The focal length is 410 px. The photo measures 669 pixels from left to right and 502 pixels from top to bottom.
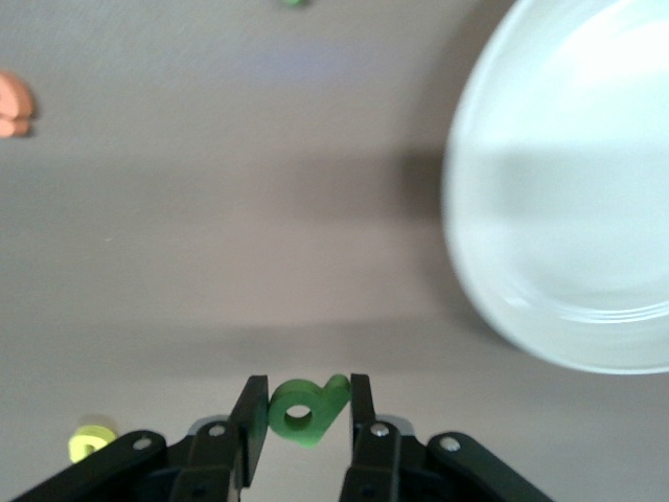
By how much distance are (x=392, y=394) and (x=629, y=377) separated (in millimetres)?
134

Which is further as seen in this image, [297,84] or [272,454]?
[272,454]

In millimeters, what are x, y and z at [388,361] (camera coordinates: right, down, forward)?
(28, 59, 219)

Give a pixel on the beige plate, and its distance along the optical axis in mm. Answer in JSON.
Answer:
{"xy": [566, 199], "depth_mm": 183}

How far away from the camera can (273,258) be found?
197mm

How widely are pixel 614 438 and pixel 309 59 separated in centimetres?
27.2

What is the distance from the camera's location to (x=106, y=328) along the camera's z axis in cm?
21.1

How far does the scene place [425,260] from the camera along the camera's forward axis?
19.7cm

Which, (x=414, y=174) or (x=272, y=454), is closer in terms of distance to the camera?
(x=414, y=174)

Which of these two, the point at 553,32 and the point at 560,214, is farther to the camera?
the point at 560,214

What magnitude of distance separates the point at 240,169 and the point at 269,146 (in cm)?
1.7

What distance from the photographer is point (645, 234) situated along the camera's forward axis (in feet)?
0.63

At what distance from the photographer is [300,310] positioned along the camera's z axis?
20.7cm

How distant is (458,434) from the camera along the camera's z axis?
0.11 meters

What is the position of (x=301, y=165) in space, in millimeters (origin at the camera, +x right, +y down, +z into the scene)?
(-16, -39, 180)

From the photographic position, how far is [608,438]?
0.792 ft

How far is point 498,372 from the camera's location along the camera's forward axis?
22.3 cm

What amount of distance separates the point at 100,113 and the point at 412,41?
0.13 meters
